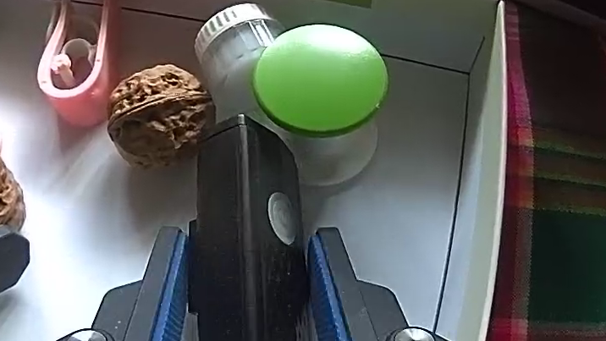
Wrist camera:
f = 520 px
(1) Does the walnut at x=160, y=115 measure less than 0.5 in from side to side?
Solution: no
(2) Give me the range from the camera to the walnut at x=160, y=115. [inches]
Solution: 5.3 in
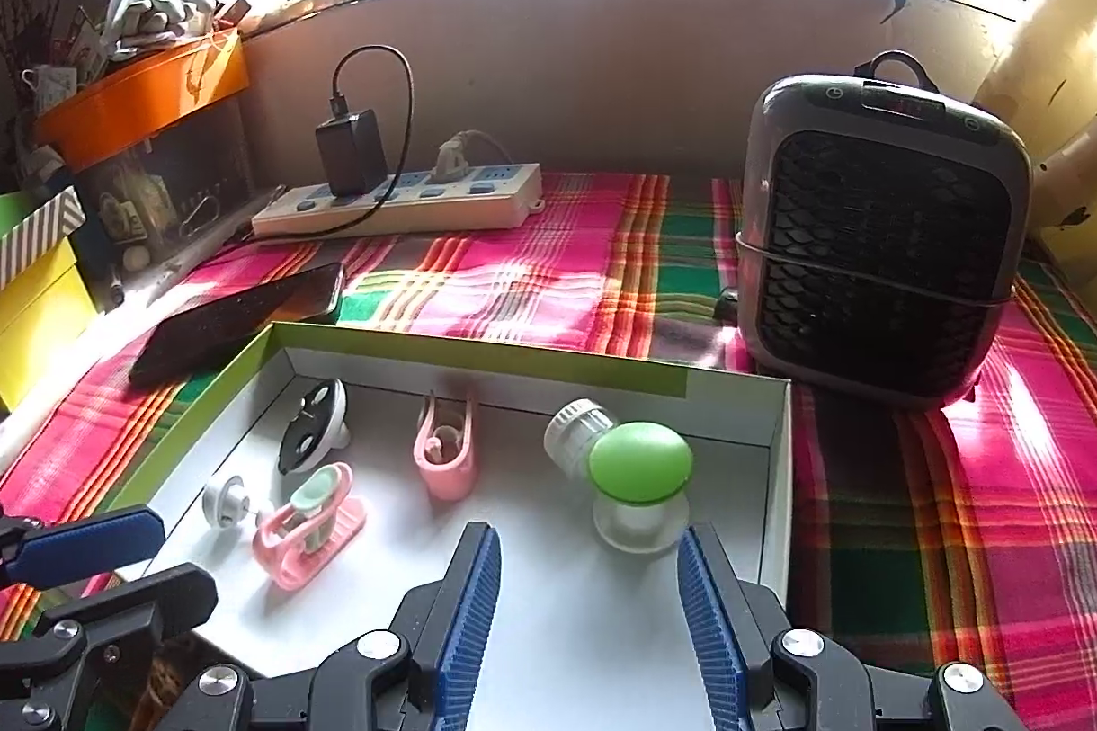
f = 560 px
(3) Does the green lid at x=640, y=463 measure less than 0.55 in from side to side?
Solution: no
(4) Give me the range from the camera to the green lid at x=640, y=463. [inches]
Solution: 6.7 in
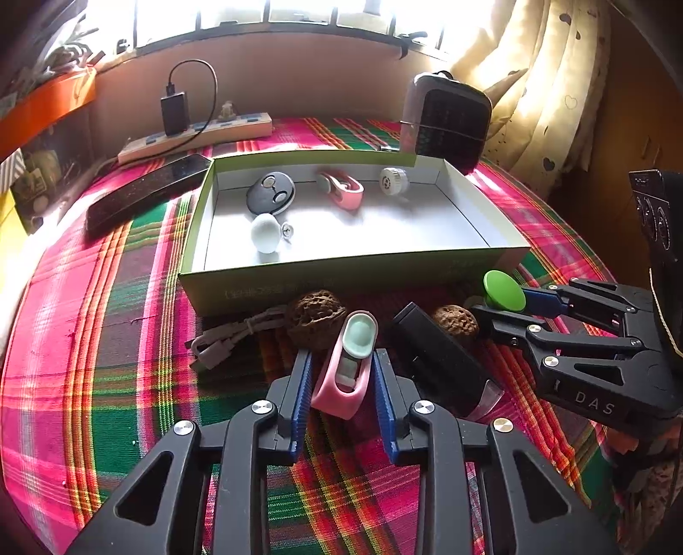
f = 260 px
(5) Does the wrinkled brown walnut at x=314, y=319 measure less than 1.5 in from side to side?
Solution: yes
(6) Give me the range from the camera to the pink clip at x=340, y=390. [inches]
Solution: 4.0 in
